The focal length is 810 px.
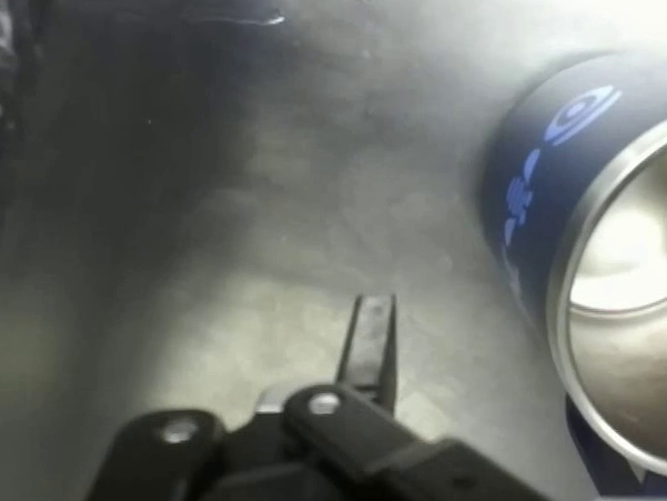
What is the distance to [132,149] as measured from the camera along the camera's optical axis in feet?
0.821

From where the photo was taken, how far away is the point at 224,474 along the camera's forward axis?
110 mm

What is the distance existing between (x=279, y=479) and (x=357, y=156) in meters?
0.148

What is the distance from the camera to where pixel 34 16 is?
0.384 ft

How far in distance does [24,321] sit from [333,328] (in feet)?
0.305

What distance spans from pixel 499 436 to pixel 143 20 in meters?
0.175

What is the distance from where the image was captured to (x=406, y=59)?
0.240 meters

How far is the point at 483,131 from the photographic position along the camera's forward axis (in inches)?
9.68

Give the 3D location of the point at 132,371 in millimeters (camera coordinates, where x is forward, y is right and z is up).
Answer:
(274, -62, -38)

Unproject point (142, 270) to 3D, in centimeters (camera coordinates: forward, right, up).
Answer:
(26.3, -5.7, -0.6)

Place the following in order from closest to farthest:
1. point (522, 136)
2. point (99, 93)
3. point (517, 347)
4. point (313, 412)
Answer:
point (313, 412)
point (522, 136)
point (99, 93)
point (517, 347)

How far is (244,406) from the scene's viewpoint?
278mm

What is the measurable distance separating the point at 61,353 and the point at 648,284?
18.7 cm

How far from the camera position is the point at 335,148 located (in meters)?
0.249

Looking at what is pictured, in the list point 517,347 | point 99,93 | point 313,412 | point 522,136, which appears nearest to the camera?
point 313,412

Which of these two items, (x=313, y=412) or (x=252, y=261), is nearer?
(x=313, y=412)

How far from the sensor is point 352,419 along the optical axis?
0.114m

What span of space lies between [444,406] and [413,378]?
0.051 feet

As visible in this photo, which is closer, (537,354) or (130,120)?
(130,120)

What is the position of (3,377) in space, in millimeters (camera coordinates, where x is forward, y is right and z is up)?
(275, -100, -39)

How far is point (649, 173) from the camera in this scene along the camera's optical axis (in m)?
0.246

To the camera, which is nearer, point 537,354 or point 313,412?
point 313,412

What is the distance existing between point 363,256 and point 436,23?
0.075 meters
